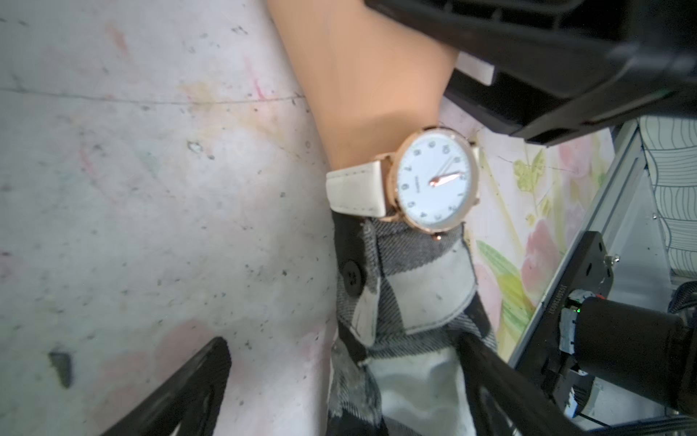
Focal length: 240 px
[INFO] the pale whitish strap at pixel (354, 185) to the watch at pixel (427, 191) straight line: 25 millimetres
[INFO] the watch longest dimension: 44 millimetres
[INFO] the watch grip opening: 29 millimetres
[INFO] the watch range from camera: 81 millimetres
